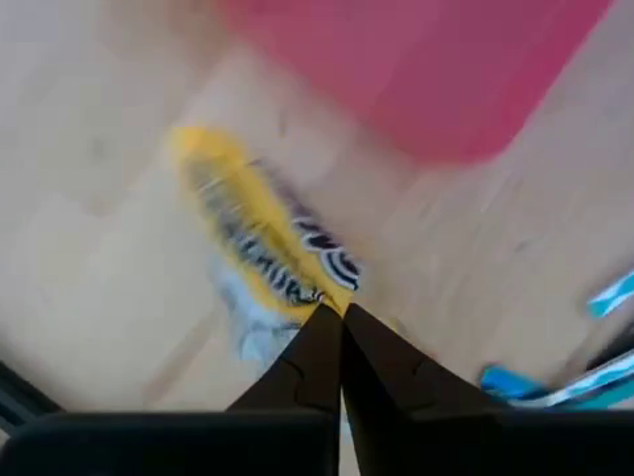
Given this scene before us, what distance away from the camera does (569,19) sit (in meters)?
0.264

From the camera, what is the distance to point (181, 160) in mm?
259

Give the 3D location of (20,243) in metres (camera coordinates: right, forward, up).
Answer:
(-0.186, 0.256, -0.004)

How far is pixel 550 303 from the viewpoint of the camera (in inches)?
10.46

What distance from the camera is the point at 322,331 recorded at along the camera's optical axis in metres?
0.087

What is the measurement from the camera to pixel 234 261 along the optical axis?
0.259 m

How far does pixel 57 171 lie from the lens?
0.256 metres

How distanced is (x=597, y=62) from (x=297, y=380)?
0.292 metres

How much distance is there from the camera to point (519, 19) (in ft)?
0.864

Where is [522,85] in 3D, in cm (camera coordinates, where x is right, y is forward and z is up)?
(12.3, 26.4, 9.2)

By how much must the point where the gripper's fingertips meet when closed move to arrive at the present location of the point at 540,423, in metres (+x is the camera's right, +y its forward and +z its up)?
(0.014, -0.074, 0.005)

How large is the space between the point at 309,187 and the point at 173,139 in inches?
3.48

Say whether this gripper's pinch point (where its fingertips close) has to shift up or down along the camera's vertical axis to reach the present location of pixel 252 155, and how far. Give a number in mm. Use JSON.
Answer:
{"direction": "up", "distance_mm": 71}

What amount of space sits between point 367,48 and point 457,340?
18.5cm

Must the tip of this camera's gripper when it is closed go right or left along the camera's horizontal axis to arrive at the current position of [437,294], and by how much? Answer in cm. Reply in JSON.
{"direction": "right", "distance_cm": 6.9}

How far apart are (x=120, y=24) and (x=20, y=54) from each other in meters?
0.066

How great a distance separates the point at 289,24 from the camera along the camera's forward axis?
259 mm

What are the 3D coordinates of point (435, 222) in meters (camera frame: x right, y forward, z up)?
(0.071, 0.264, 0.009)

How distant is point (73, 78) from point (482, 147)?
0.254 meters

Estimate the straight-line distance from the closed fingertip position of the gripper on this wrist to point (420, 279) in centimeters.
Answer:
16.5

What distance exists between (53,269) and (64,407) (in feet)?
0.288

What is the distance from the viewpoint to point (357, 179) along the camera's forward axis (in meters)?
0.263
